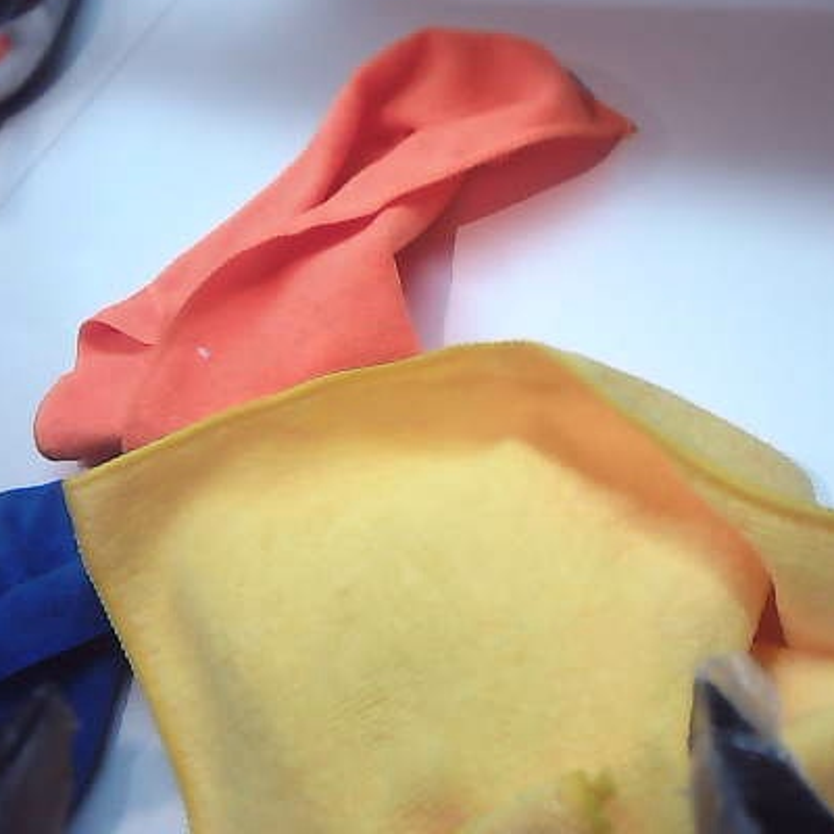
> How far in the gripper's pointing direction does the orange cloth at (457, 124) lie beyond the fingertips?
0.319 metres along the approach axis.
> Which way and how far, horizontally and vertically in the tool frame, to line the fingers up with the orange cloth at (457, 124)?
The gripper should go 0.004 metres left and 0.051 metres down.
